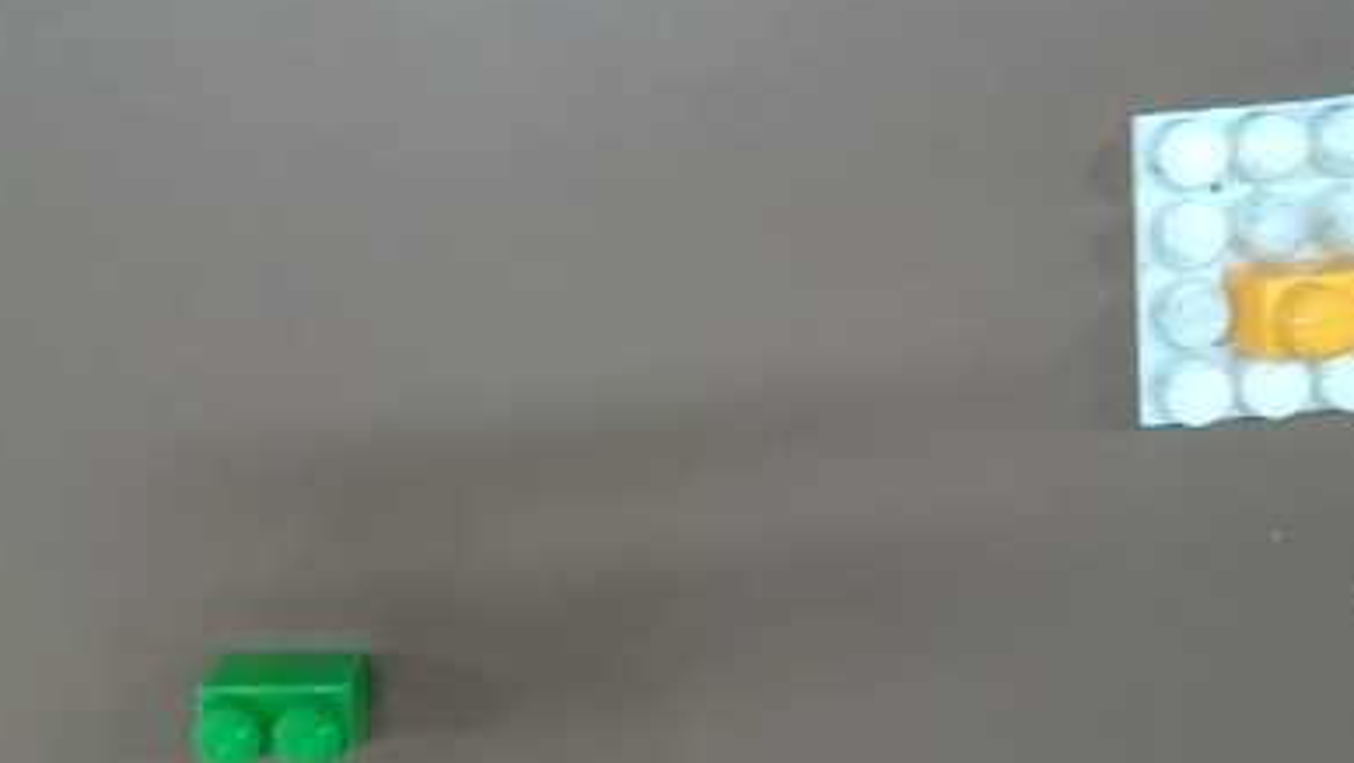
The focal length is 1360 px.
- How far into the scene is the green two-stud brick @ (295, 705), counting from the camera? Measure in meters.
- It's 0.550 meters away.
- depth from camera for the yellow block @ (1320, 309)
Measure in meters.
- Approximately 0.517 meters.
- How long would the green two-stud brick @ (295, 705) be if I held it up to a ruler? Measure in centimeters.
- That's around 6.7 centimeters.
